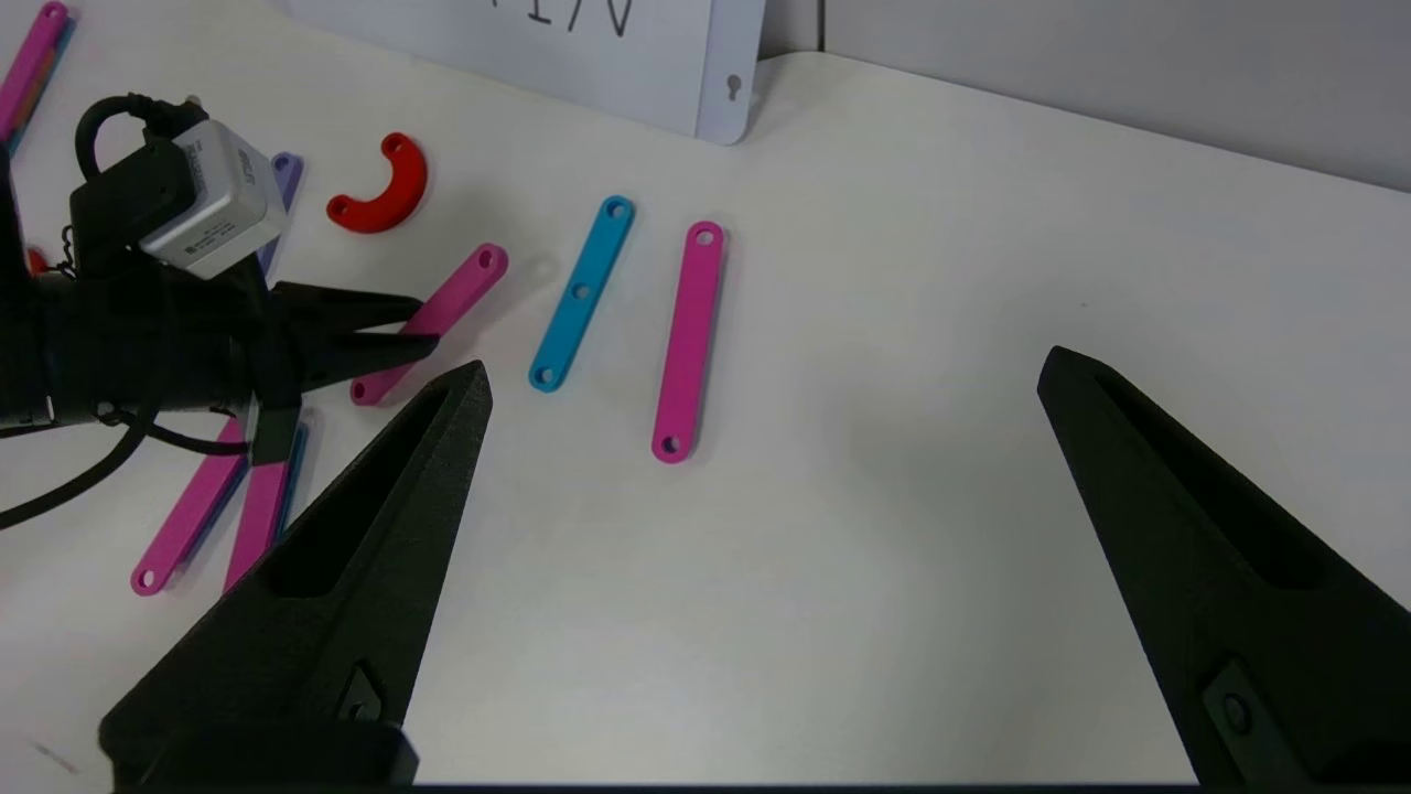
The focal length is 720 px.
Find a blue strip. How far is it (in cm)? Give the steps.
Position in the image: (614, 213)
Edges: (541, 389), (623, 198)
Apparent size = √((623 − 541)² + (389 − 198)²) = 208 px
Physical size ≈ 11.9 cm
Depth = focal length × physical size ÷ apparent size = 720 × 11.9 ÷ 208 = 41.2 cm
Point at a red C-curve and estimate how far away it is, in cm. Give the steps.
Position in the image: (365, 216)
Edges: (351, 230), (420, 150)
Apparent size = √((420 − 351)² + (230 − 150)²) = 106 px
Physical size ≈ 6.4 cm
Depth = focal length × physical size ÷ apparent size = 720 × 6.4 ÷ 106 = 43.5 cm
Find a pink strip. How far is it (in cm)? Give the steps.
Position in the image: (698, 288)
Edges: (670, 462), (709, 221)
Apparent size = √((709 − 670)² + (462 − 221)²) = 244 px
Physical size ≈ 13.4 cm
Depth = focal length × physical size ÷ apparent size = 720 × 13.4 ÷ 244 = 39.5 cm
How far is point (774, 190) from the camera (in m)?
0.403
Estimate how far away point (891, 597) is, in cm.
34.2
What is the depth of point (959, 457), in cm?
35.4
